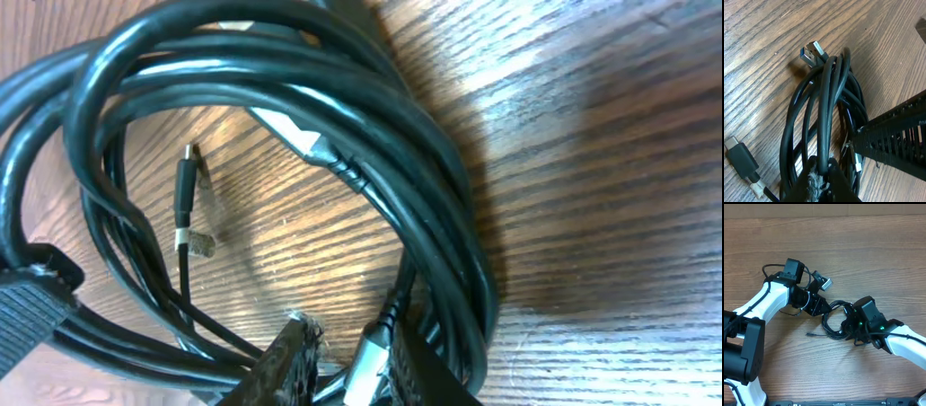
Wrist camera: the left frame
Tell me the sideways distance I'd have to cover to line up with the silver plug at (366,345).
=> 0.003 m right.
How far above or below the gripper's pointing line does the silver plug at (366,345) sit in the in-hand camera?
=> 0.008 m down.
